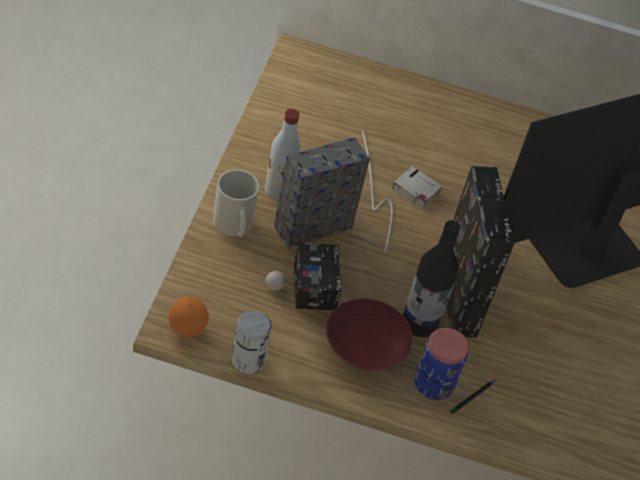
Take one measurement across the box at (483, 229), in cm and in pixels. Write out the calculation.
Actual size ≈ 35.3 cm
Edge pixels: (475, 337), (489, 167)
Apparent size = sqrt((489 - 475)^2 + (337 - 167)^2) = 171 px
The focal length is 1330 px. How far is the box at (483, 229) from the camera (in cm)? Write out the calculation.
Distance from the camera = focal length * actual size / apparent size = 1330 * 35.3 / 171 = 274.6 cm
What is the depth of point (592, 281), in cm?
284.3
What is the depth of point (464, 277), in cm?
261.5
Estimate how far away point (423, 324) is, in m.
2.650
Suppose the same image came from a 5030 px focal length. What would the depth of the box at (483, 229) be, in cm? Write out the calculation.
Distance from the camera = focal length * actual size / apparent size = 5030 * 35.3 / 171 = 1038.4 cm
